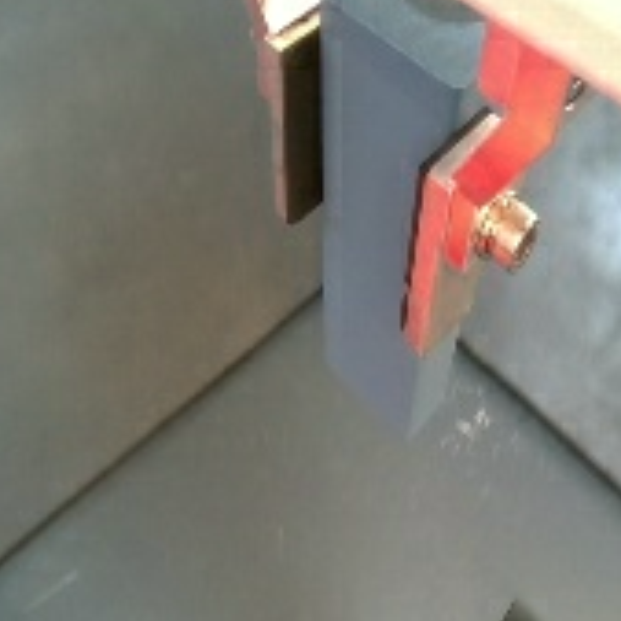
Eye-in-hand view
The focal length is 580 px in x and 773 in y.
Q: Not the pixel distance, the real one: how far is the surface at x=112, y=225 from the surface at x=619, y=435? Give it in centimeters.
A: 33.2
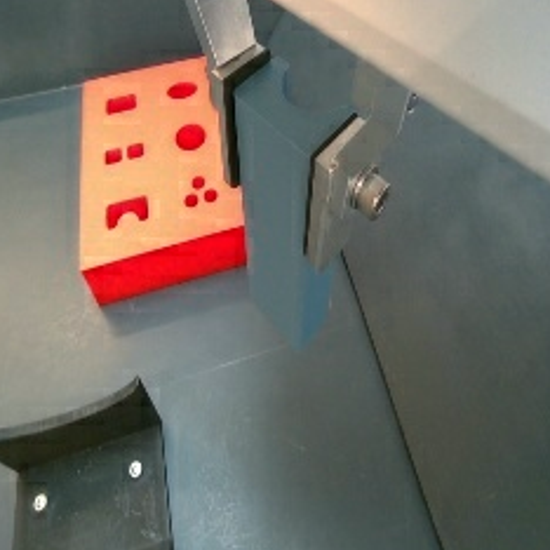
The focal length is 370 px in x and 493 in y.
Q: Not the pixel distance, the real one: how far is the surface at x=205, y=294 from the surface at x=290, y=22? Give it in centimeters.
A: 35.2
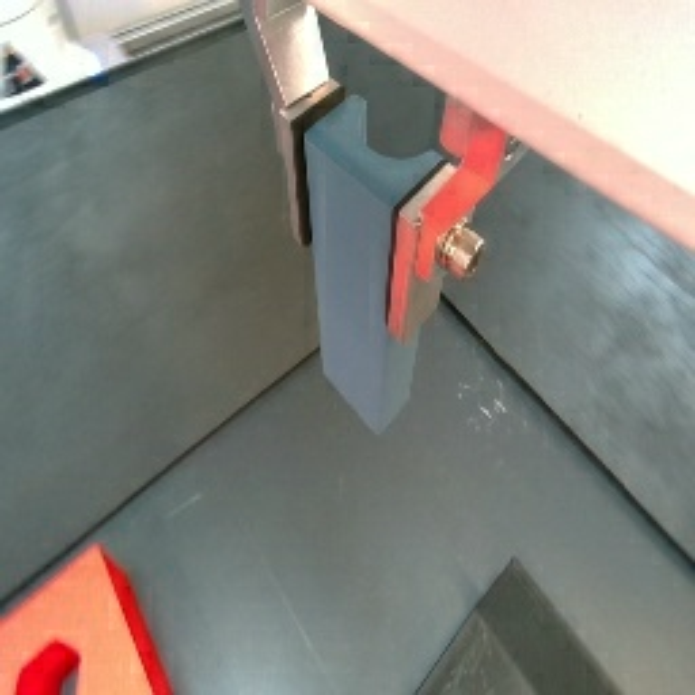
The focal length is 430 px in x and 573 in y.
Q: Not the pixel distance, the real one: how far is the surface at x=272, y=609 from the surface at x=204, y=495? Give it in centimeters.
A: 8.6
